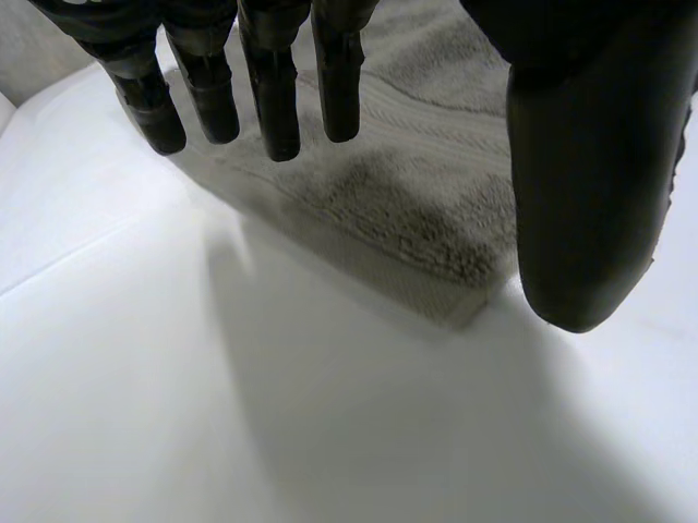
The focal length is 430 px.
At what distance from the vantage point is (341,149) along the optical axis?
9.05 inches

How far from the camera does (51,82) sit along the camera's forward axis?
0.653 m

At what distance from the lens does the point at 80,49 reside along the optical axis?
2.095ft

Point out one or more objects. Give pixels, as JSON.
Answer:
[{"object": "towel", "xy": [436, 196]}]

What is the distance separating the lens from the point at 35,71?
63.7 cm

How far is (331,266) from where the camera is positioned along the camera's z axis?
0.602ft
